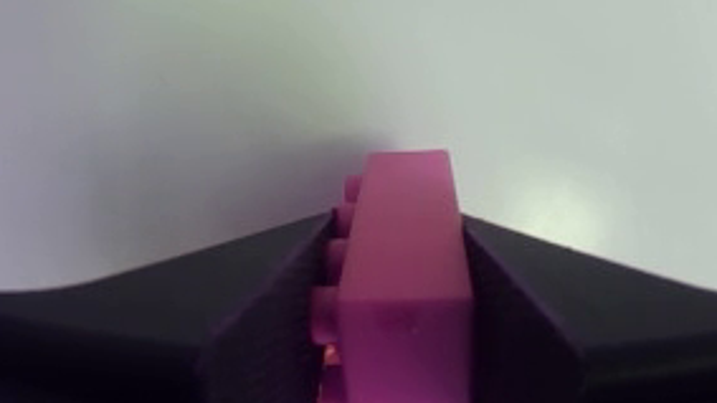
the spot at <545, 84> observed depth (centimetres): 15.4
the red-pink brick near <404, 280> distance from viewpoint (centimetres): 9.8
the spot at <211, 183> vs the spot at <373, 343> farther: spot at <211, 183>
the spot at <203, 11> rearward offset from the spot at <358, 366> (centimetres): 4.4
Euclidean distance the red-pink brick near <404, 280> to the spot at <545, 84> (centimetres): 8.5
